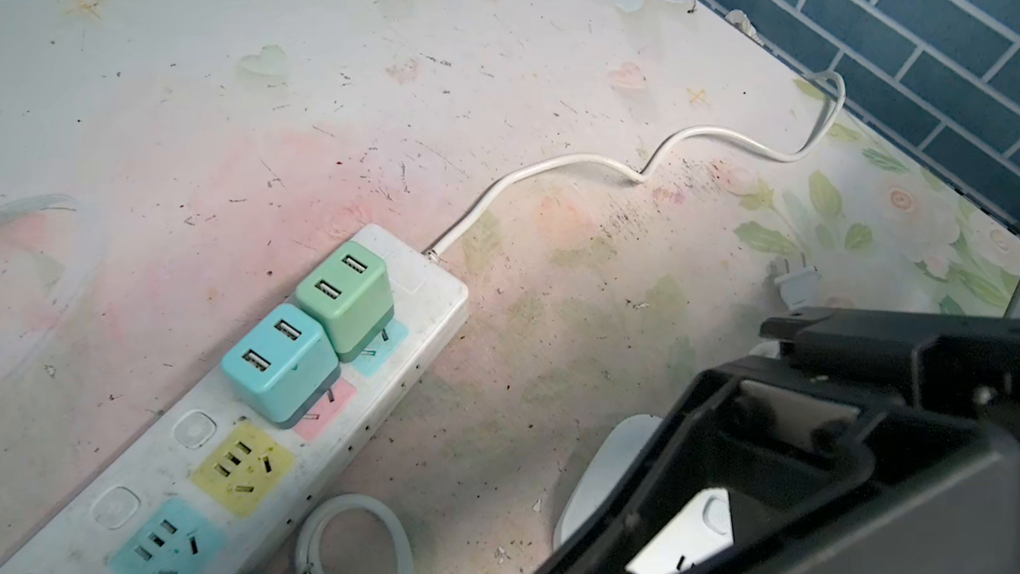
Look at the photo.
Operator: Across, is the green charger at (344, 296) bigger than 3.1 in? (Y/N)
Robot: N.
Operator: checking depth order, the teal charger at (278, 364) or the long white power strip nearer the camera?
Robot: The teal charger.
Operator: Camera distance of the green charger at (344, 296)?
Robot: 9.9 in.
